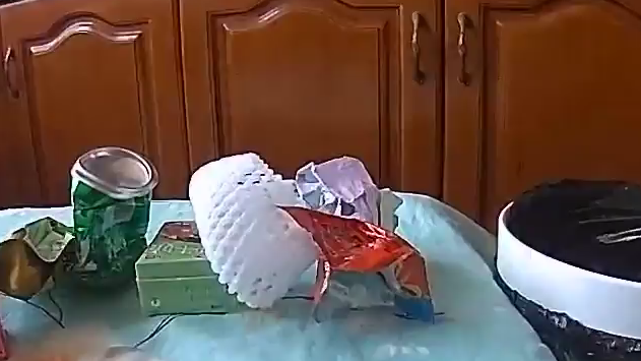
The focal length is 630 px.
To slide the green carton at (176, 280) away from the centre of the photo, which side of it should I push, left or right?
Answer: right
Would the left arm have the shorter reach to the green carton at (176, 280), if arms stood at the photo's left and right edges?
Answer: yes
